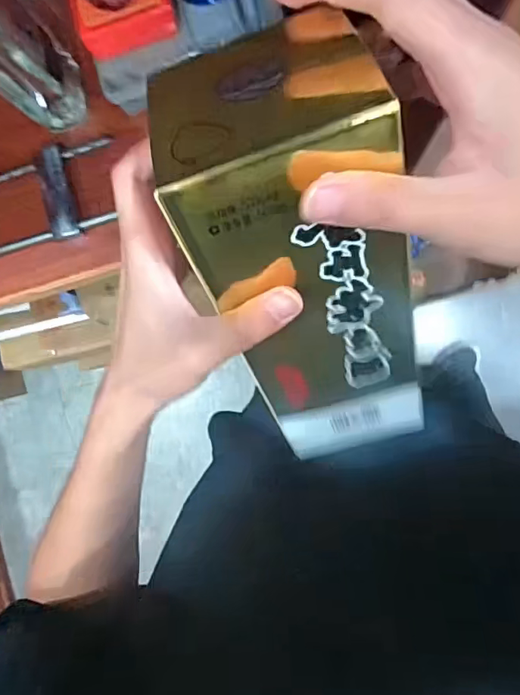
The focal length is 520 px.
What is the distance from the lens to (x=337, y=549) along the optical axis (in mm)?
379

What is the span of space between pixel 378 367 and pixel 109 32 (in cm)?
38.1

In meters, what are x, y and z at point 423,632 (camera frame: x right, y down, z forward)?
(0.109, 0.191, 0.350)

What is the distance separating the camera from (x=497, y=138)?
18.7cm

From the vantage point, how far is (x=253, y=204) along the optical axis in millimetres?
198

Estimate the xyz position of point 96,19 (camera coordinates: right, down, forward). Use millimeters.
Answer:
(-141, -281, 445)

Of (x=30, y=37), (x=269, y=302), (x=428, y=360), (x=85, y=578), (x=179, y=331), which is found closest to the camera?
(x=269, y=302)

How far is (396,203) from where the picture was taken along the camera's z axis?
191 mm

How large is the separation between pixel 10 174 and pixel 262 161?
465 millimetres

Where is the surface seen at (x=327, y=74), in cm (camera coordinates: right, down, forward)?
(2.4, -9.8, 19.2)

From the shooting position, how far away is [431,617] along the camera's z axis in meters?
0.352

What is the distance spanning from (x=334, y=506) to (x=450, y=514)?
0.080 metres

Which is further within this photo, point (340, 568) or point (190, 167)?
point (340, 568)

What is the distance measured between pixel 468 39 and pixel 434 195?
49 millimetres

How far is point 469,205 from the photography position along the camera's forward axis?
19.5 cm

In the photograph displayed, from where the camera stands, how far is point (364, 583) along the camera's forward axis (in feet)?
1.213

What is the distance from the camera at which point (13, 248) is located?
0.549 m

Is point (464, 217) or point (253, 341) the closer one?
point (464, 217)

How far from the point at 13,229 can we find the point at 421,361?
490mm

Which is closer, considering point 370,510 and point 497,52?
point 497,52

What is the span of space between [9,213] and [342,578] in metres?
0.528

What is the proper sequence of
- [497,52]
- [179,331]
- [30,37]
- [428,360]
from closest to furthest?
[497,52], [179,331], [428,360], [30,37]

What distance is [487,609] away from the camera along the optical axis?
0.340 metres
